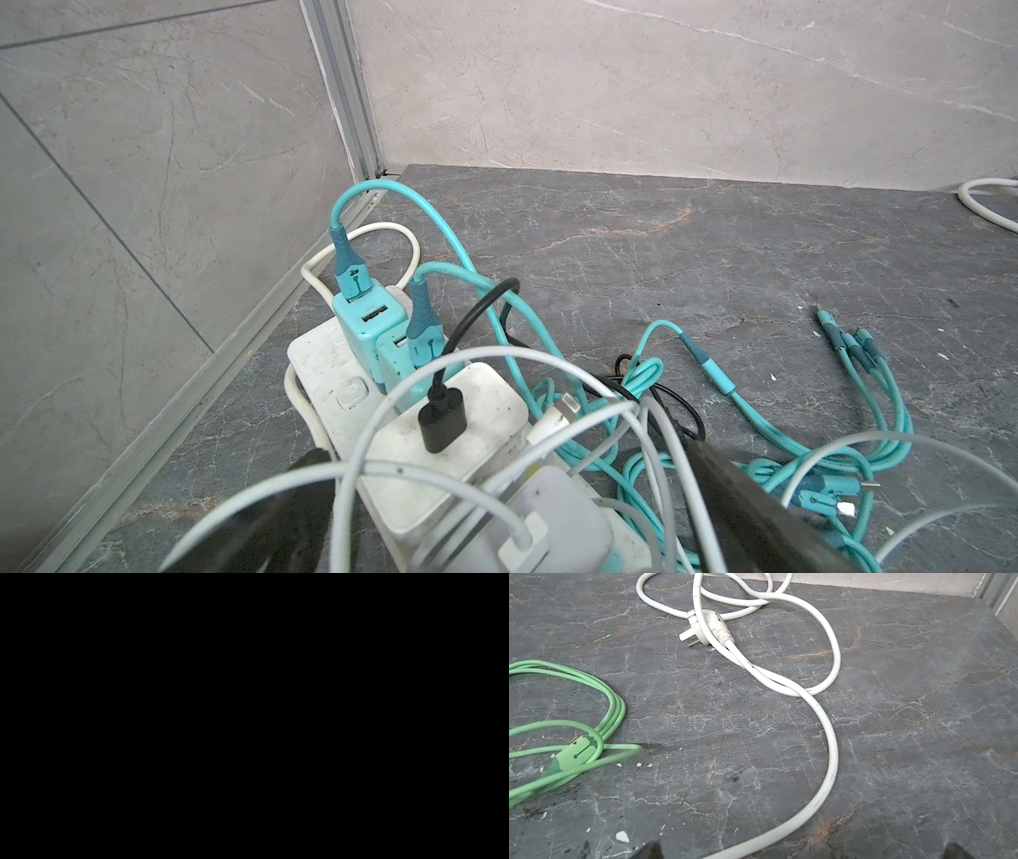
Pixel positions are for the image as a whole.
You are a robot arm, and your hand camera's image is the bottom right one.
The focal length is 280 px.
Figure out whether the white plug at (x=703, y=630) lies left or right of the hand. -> Left.
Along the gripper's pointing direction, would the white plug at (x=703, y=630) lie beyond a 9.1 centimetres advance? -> Yes.
